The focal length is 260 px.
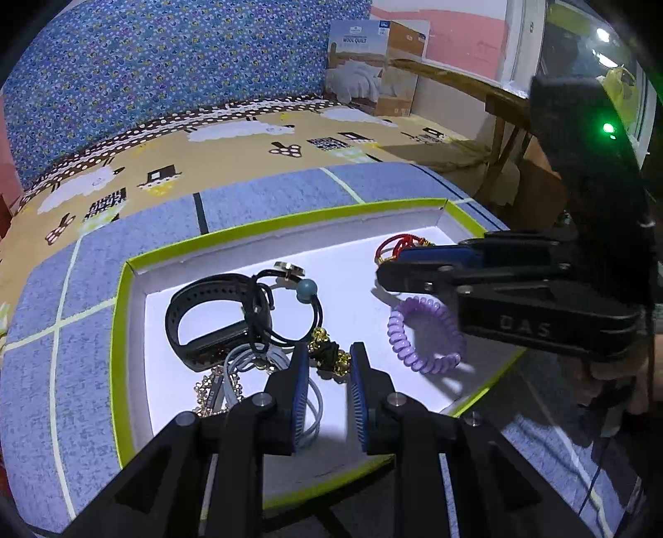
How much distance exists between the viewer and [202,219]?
21.0cm

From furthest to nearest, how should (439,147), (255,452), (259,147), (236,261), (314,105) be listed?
(314,105)
(439,147)
(259,147)
(236,261)
(255,452)

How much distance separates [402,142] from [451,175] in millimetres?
223

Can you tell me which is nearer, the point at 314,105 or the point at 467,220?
the point at 467,220

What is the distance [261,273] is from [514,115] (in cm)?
59.6

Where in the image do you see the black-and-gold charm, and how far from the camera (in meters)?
(327, 352), 0.122 meters

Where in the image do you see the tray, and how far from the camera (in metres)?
(124, 331), 0.106 metres

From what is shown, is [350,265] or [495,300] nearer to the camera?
[495,300]

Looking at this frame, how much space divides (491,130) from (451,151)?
47.3 centimetres

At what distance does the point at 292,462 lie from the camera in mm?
97

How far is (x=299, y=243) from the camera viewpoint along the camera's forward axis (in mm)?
186

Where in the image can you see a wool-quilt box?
(373, 66)

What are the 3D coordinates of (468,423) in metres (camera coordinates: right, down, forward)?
(0.044, 0.044, 0.062)

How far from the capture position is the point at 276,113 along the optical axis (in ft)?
2.841

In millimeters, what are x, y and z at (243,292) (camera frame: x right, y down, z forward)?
(-48, 5, 141)

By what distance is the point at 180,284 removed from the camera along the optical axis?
159 millimetres

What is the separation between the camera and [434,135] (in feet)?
2.780

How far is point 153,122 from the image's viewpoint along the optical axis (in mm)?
740

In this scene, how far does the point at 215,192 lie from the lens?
24.4cm

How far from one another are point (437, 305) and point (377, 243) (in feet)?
0.250
